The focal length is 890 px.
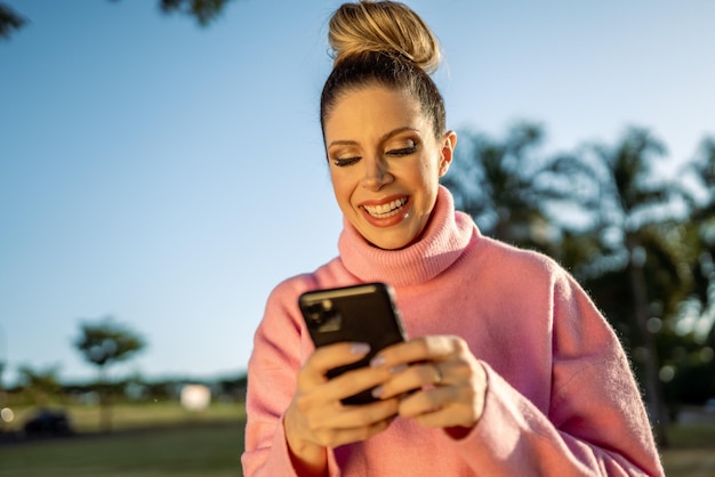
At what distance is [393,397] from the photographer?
4.66 ft

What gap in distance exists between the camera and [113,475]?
69.2 feet

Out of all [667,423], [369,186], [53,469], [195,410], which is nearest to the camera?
[369,186]

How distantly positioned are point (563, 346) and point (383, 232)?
0.47m

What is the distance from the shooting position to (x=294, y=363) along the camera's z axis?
2049mm

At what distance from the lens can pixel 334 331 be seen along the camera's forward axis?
146 centimetres

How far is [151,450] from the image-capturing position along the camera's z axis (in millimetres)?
30438

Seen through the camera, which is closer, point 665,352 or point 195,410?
point 665,352

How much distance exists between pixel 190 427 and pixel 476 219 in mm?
25727

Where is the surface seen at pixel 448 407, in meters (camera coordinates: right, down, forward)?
(0.14, 0.27, 1.40)

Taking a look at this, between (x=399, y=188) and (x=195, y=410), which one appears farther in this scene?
(x=195, y=410)

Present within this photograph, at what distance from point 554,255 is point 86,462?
1770cm

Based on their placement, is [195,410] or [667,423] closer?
[667,423]

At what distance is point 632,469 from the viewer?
1777 mm

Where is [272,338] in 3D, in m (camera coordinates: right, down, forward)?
(-0.20, 0.24, 2.09)

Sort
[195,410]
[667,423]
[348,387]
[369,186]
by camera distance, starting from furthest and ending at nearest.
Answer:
[195,410] → [667,423] → [369,186] → [348,387]

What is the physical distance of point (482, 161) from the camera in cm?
2752

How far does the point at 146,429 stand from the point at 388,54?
4671 cm

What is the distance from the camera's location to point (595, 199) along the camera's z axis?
1055 inches

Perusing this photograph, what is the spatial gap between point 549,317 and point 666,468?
20915mm

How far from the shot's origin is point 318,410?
1461 mm

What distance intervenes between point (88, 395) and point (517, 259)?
2354 inches

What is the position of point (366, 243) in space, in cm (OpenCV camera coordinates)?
(2, 1, 199)
